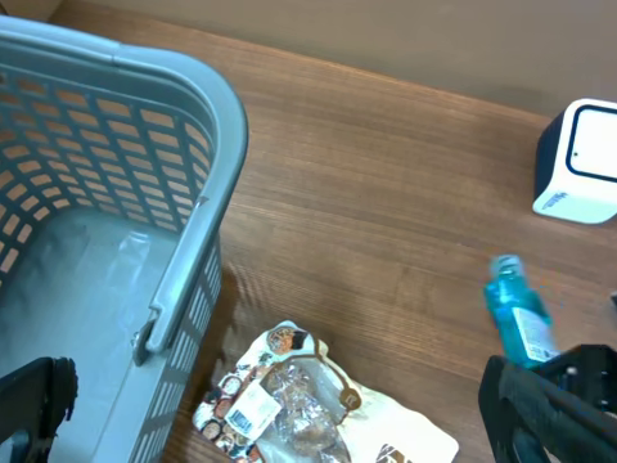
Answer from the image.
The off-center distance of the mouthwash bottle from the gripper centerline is 10.1 inches to the right.
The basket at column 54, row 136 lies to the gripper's left.
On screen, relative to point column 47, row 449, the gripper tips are higher.
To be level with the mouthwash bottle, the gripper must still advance 11.6 inches.
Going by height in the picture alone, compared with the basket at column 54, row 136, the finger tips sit lower.
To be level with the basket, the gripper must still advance 11.9 inches.
